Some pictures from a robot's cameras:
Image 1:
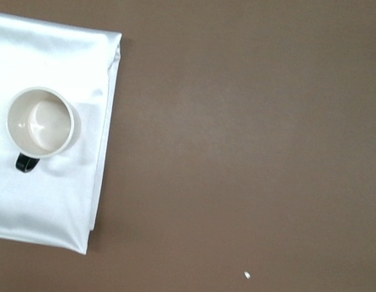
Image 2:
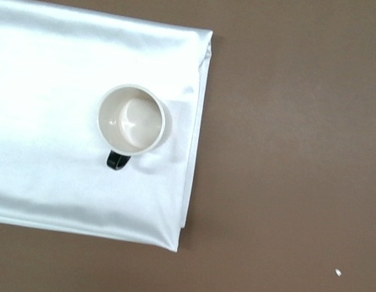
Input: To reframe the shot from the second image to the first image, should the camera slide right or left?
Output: Right
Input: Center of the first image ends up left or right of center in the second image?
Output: Right
